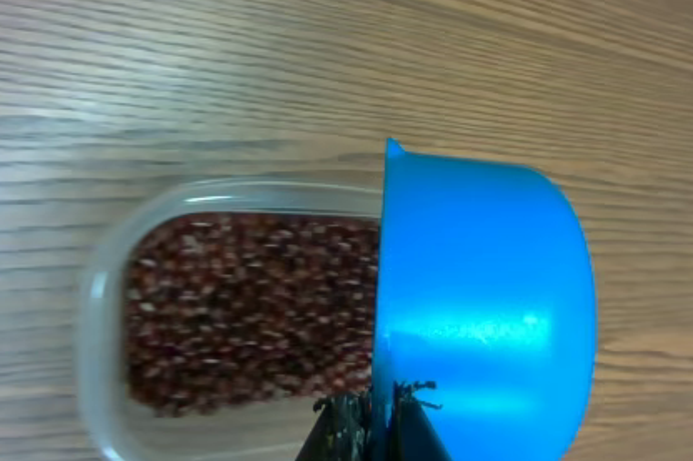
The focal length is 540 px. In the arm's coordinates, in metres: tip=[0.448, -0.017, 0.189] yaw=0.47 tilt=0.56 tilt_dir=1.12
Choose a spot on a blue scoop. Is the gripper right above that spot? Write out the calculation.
Blue scoop: pixel (485, 285)
Where the gripper would land: (228, 271)
Error right in the image: about 0.020 m
Error up in the image: about 0.022 m (as if seen from straight overhead; perspective puts the point's pixel below the landing spot)
Image right, in the arm's axes = (cos(yaw), sin(yaw)) = (cos(0.47), sin(0.47)) = (0.892, 0.453)
Image up, in the arm's axes = (-sin(yaw), cos(yaw)) = (-0.453, 0.892)
Move = error right * image right + error up * image up = 0.020 * (0.892, 0.453) + 0.022 * (-0.453, 0.892) = (0.008, 0.029) m
New position = tip + move = (0.448, -0.017) + (0.008, 0.029) = (0.456, 0.012) m
Length of the move = sqrt(0.008^2 + 0.029^2) = 0.030 m
Lined up (within 0.02 m)? 0.030 >= 0.02, so no
